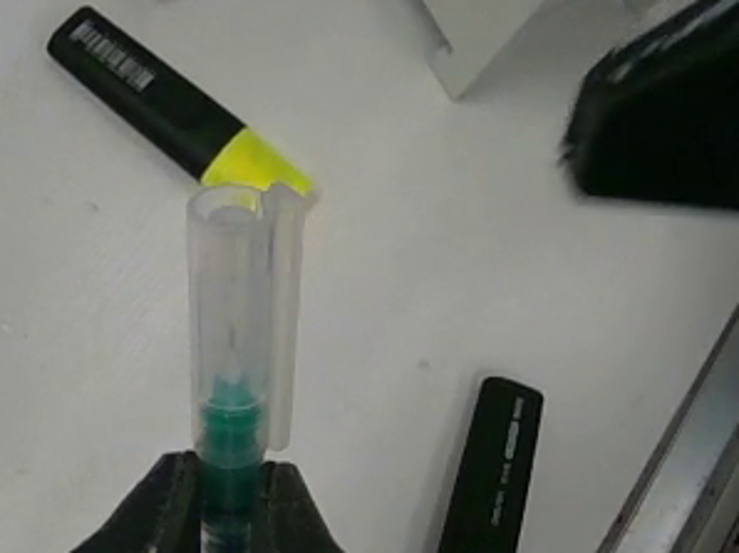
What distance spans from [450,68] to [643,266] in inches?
4.32

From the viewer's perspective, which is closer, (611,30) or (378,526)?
(378,526)

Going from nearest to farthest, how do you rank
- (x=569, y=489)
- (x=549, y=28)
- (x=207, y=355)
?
(x=207, y=355), (x=569, y=489), (x=549, y=28)

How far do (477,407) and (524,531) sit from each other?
0.157 feet

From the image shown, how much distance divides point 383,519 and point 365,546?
0.011 m

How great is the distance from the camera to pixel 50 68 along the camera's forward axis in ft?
1.129

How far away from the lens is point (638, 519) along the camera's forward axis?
367 millimetres

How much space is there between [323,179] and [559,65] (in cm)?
11.7

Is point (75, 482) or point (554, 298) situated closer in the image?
point (75, 482)

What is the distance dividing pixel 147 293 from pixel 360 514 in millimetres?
106

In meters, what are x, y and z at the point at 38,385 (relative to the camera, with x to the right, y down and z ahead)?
(-0.109, 0.036, 0.309)

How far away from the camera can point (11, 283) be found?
1.037 feet

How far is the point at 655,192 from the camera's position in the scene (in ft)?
0.297

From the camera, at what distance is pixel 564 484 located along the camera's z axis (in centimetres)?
36.0

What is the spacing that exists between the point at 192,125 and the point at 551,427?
0.171 meters

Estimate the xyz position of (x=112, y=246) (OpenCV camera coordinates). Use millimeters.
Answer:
(-89, -10, 332)

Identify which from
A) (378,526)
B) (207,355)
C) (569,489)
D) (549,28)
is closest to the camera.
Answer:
(207,355)

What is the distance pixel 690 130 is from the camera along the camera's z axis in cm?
8.7

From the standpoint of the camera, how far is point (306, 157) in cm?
36.6

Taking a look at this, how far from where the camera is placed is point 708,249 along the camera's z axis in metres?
0.413

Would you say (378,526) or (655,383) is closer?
(378,526)

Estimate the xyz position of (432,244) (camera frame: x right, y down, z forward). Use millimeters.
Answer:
(23, -11, 372)

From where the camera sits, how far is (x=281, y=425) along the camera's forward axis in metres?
0.330
